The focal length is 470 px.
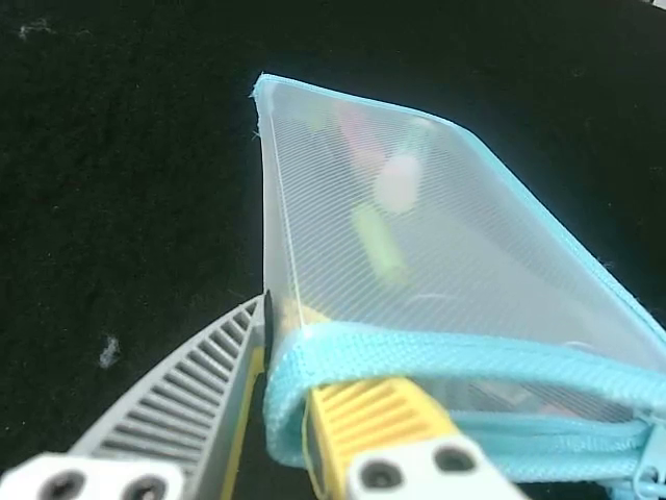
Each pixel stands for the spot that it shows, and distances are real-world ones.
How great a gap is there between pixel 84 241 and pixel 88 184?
0.099 ft

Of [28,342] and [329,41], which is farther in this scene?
[329,41]

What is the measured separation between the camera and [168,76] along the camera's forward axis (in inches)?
10.65

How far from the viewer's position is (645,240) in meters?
0.307

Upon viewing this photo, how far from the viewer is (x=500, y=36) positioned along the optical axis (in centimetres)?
35.1

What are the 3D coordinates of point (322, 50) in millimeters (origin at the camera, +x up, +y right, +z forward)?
(125, 0, 307)

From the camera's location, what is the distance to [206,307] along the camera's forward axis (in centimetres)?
22.9

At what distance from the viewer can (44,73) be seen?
25.4 centimetres

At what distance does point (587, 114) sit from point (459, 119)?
0.336 feet

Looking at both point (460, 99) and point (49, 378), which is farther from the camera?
point (460, 99)

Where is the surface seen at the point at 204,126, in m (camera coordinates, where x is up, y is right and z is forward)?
(0.066, -0.065, 0.264)

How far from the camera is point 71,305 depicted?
21.5 centimetres

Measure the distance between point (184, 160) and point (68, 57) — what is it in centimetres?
8.7

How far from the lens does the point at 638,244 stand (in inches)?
12.03

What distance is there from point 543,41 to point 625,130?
8.9cm

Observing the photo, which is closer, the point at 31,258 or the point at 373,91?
the point at 31,258

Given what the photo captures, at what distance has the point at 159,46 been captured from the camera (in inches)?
10.88

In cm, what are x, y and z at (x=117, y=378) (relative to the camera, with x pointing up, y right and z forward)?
(-5.8, -8.9, 20.7)

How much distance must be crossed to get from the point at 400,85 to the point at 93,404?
25.3 centimetres

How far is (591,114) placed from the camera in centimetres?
34.1

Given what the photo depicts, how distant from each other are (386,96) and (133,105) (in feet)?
0.504
